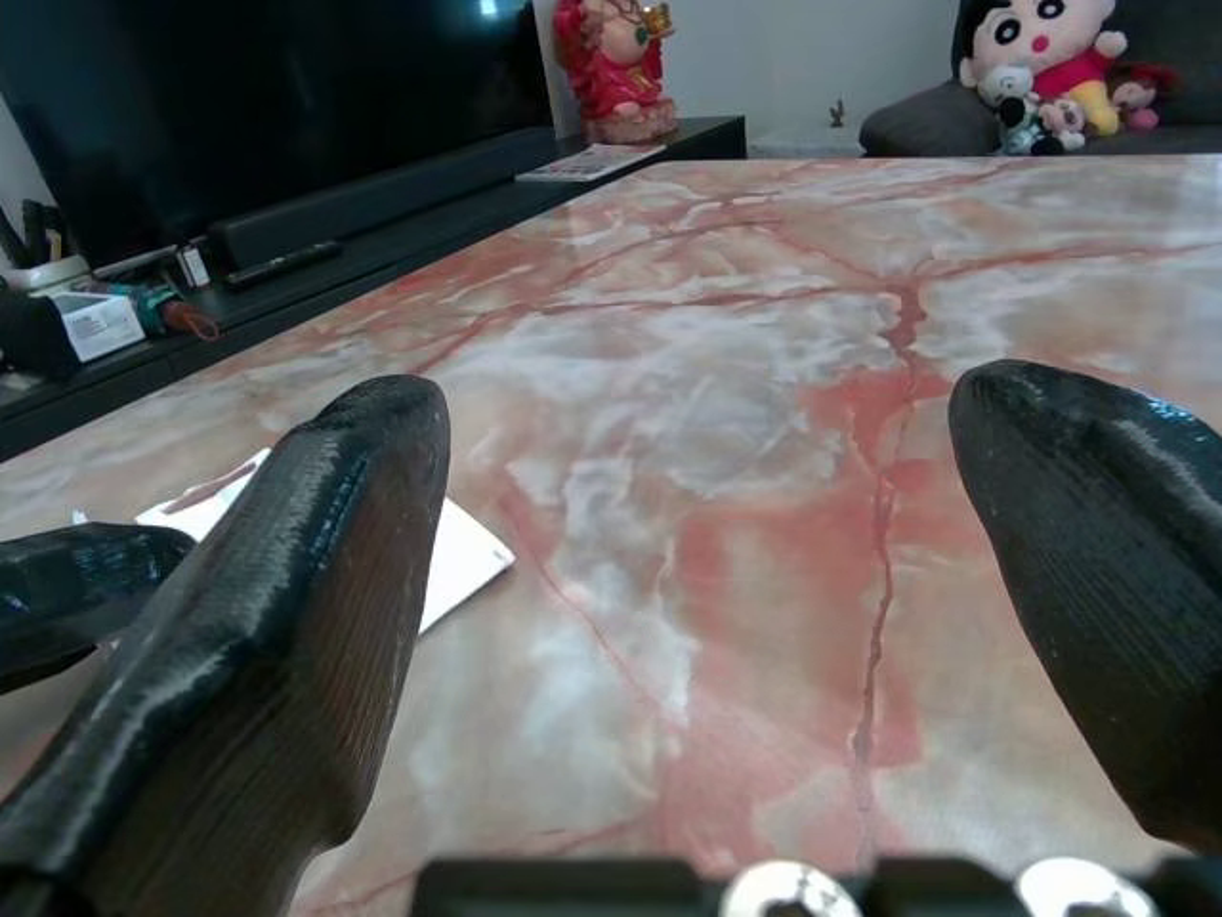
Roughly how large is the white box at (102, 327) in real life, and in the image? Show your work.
Real size: about 7.6 cm
Endpoints: (89, 294), (112, 351)
Apparent size = sqrt((112 - 89)^2 + (351 - 294)^2) = 61 px
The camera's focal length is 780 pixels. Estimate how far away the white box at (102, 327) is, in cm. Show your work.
Depth = focal length * real size / apparent size = 780 * 7.6 / 61 = 97.2 cm
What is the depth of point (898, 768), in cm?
16.5
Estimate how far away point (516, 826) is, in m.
0.167
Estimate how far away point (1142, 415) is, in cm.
7.2
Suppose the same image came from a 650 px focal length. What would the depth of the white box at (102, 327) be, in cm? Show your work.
Depth = focal length * real size / apparent size = 650 * 7.6 / 61 = 81.0 cm
